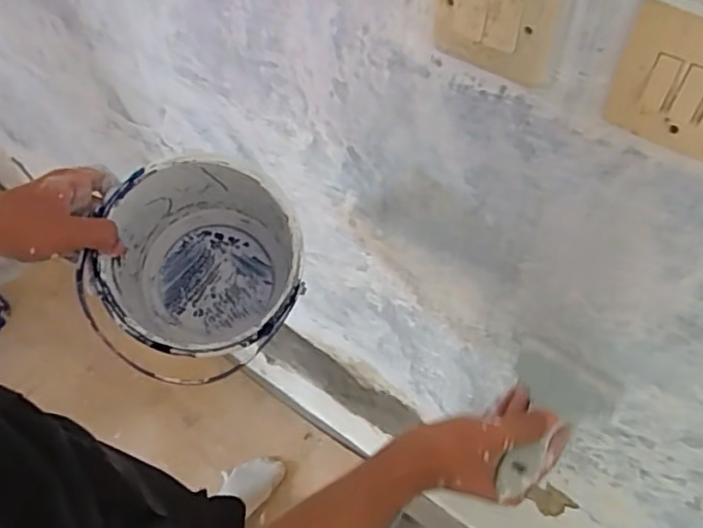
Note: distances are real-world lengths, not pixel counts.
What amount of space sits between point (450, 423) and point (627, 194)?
8.38 inches

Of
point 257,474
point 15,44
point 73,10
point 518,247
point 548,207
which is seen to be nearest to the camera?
point 548,207

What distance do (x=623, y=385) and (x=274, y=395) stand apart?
1.144 meters

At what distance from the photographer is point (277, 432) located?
153.3 cm

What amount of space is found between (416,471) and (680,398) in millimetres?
244

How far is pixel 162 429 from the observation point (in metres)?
1.537

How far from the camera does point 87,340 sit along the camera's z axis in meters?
1.757

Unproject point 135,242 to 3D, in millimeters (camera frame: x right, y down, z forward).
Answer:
(-197, -20, 544)

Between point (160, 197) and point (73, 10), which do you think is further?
point (73, 10)

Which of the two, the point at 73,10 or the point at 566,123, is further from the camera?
the point at 73,10

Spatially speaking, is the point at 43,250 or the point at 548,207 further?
the point at 548,207

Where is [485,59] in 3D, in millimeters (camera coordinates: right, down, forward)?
(84, -129, 375)

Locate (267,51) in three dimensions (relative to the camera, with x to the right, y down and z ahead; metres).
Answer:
(-0.076, -0.192, 0.536)

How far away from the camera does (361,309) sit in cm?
82.1

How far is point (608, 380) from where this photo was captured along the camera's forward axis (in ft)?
1.818

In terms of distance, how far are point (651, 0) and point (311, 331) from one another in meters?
0.803

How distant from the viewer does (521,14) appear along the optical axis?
13.36 inches

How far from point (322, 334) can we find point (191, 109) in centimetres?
44.0

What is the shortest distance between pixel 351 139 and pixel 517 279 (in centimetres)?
20.0

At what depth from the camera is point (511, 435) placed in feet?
1.506

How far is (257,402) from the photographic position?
1.572 meters

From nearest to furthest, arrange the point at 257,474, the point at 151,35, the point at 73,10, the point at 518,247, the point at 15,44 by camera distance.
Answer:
1. the point at 518,247
2. the point at 151,35
3. the point at 73,10
4. the point at 15,44
5. the point at 257,474

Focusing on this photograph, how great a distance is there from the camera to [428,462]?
448mm
